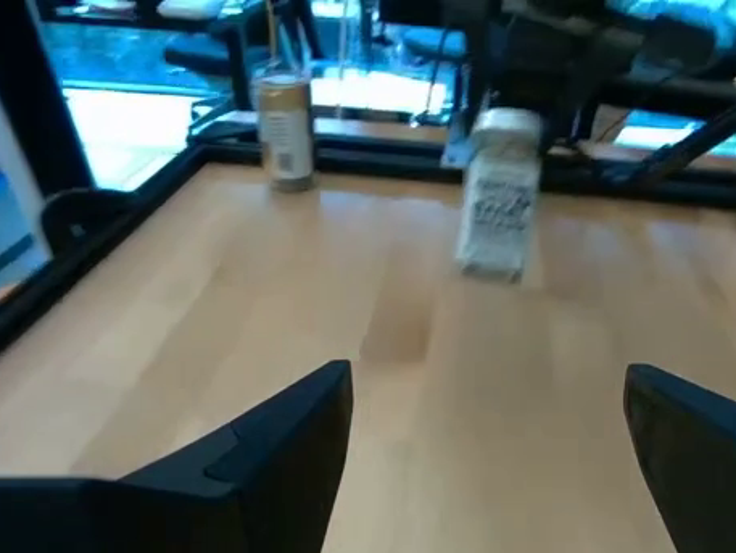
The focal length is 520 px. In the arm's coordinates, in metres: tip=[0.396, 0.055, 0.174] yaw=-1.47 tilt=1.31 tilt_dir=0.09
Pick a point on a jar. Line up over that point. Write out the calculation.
Jar: at (496, 210)
Where the gripper would land: below the picture
Error right in the picture ≈ 0.033 m
Error up in the picture ≈ 0.208 m
Picture right, in the arm's axes = (cos(yaw), sin(yaw)) = (cos(-1.47), sin(-1.47)) = (0.101, -0.995)
Picture up, in the arm's axes = (-sin(yaw), cos(yaw)) = (0.995, 0.101)
Move = error right * picture right + error up * picture up = 0.033 * (0.101, -0.995) + 0.208 * (0.995, 0.101) = (0.210, -0.012) m
New position = tip + move = (0.396, 0.055) + (0.210, -0.012) = (0.606, 0.043) m
Distance to move = sqrt(0.210^2 + (-0.012)^2) = 0.210 m
Already lined up (within 0.02 m)? 0.210 >= 0.02, so no
